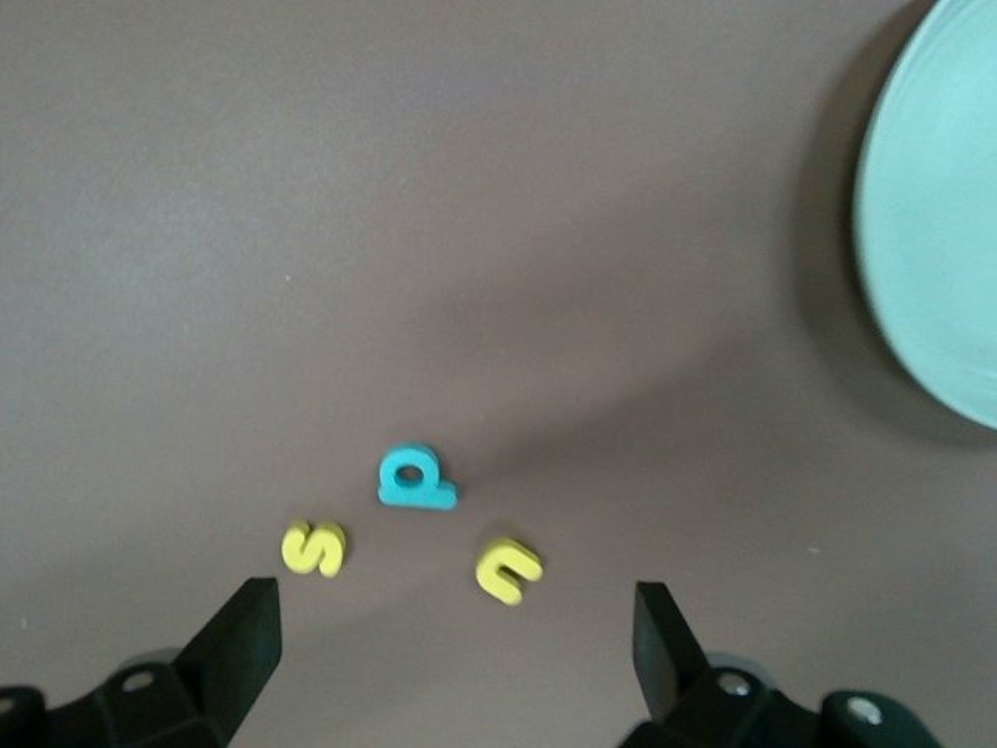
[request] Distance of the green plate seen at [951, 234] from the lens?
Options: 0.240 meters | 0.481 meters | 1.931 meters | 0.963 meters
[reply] 0.240 meters
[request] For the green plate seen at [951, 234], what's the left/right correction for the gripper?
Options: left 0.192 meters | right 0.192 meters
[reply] right 0.192 meters
